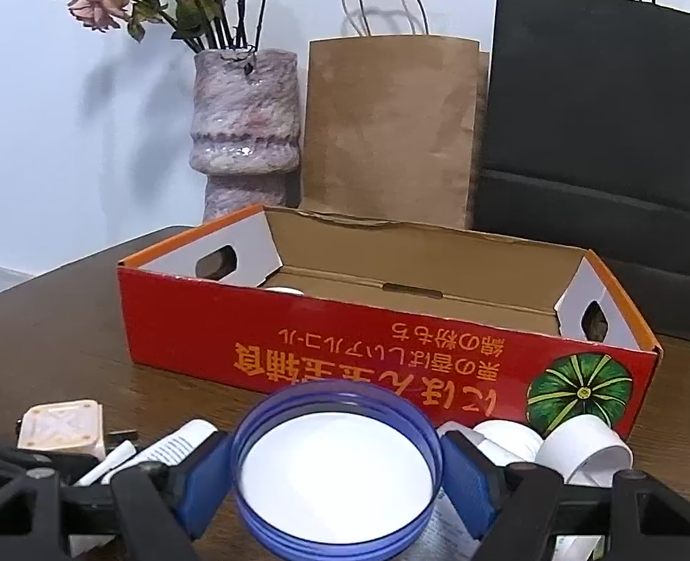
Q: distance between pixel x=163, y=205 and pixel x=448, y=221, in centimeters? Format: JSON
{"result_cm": 46.8}
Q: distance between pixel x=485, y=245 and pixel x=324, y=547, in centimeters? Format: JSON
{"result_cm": 39.1}
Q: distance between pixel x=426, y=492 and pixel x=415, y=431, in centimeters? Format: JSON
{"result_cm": 2.1}
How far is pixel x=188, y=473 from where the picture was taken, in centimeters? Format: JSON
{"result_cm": 10.2}
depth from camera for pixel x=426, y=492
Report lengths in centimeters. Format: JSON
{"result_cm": 13.5}
